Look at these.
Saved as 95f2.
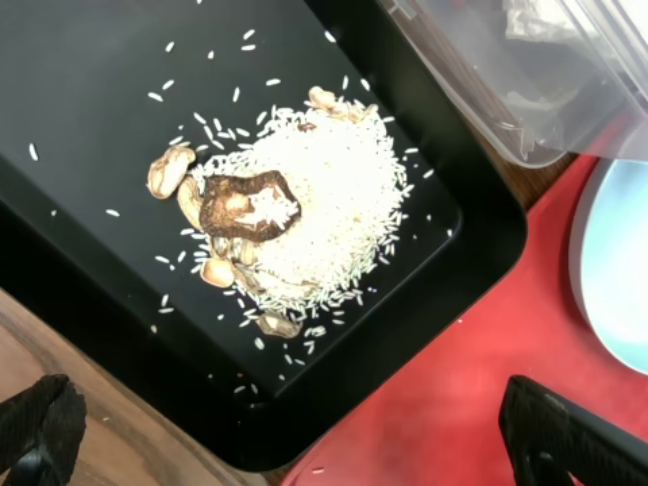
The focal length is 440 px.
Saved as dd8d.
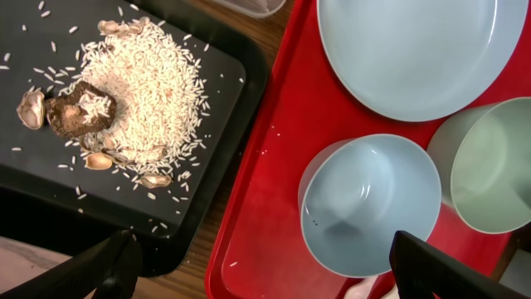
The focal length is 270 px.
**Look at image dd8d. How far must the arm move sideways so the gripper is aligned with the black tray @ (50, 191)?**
0.168 m to the left.

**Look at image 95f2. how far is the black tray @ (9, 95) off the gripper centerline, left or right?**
0.123 m to the left.

